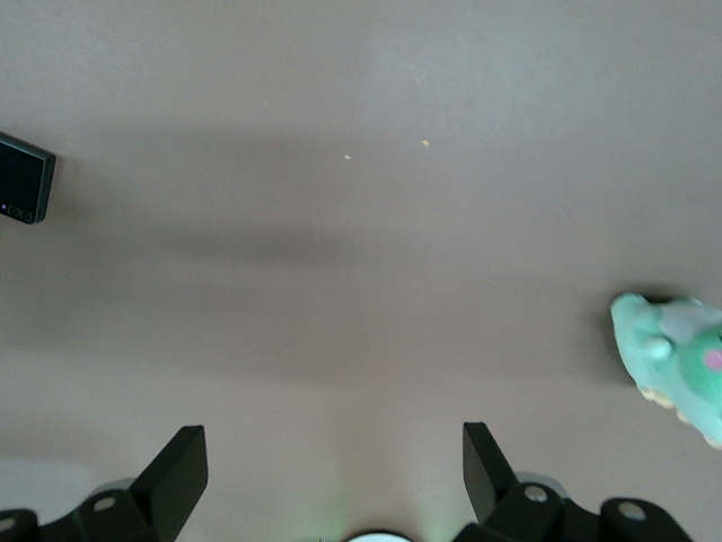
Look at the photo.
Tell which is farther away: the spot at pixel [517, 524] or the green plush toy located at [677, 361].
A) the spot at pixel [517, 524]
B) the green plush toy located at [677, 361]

B)

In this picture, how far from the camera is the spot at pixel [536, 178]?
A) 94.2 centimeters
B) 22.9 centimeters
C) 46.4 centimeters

C)

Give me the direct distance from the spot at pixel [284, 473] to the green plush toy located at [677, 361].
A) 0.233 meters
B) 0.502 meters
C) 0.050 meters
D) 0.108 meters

B)

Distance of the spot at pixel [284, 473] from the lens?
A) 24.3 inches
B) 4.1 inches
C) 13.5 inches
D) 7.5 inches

A)

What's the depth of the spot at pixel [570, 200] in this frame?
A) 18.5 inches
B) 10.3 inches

A)

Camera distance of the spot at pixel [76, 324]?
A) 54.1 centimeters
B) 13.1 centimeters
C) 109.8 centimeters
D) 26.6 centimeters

A)

